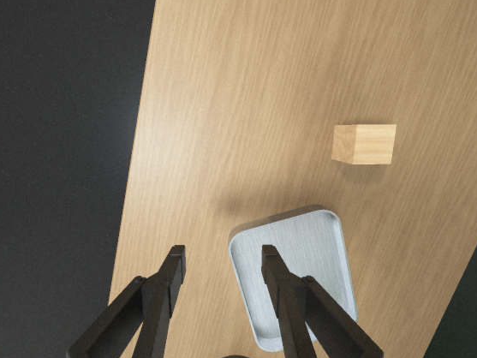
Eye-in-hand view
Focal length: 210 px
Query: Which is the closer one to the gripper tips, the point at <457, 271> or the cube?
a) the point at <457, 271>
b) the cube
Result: b
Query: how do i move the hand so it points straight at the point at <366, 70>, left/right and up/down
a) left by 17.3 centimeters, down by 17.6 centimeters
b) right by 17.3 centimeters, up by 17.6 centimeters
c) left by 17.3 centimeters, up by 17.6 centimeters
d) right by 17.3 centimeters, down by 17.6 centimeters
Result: b
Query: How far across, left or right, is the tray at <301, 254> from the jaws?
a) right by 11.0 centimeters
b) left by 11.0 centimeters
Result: a
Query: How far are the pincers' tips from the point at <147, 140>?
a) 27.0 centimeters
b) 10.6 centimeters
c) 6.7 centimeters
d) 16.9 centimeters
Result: d
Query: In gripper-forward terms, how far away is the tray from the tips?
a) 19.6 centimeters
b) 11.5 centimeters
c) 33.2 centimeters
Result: b
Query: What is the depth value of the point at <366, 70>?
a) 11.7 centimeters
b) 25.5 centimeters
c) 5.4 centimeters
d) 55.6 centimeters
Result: b
